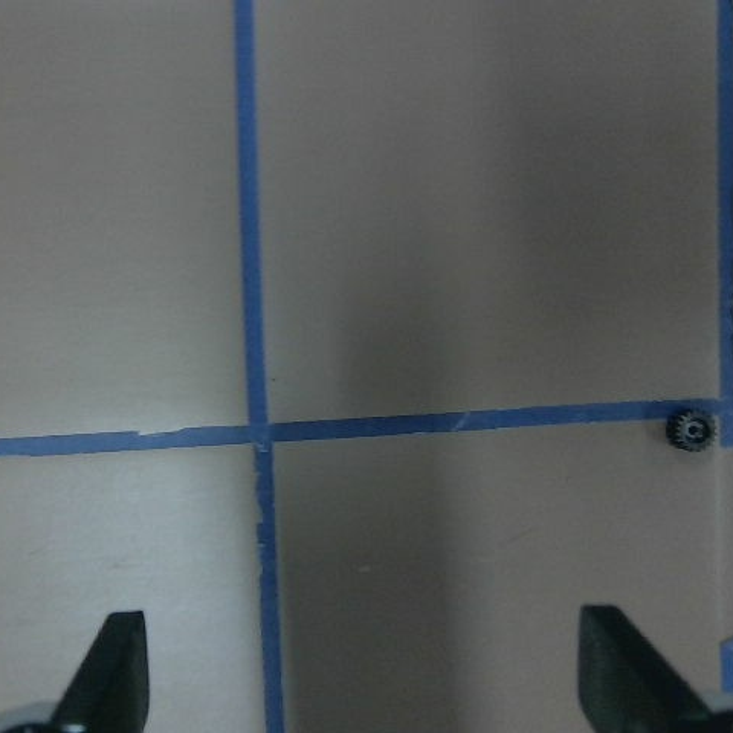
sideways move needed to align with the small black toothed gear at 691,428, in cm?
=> Right by 18.4 cm
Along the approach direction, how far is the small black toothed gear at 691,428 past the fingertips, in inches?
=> 8.1 in
